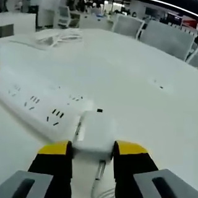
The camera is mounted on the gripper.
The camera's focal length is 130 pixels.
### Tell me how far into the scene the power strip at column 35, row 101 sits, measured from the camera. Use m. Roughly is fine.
0.18 metres

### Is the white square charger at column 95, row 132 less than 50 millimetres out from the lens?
No

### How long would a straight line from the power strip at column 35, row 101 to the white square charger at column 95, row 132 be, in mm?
111 millimetres

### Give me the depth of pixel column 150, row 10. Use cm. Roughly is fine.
359 centimetres

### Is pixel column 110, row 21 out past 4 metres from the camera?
No

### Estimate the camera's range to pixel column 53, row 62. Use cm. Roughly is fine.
34 centimetres

